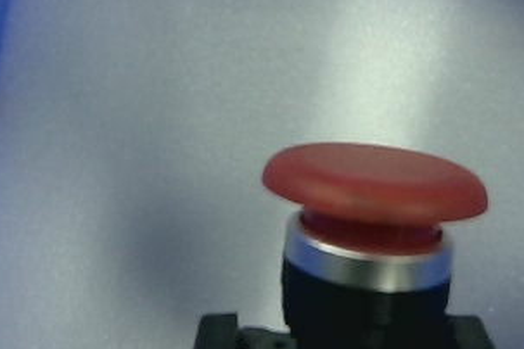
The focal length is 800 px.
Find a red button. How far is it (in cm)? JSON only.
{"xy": [374, 197], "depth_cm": 14.4}
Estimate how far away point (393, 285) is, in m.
0.140
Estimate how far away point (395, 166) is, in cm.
15.4
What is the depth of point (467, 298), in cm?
18.6
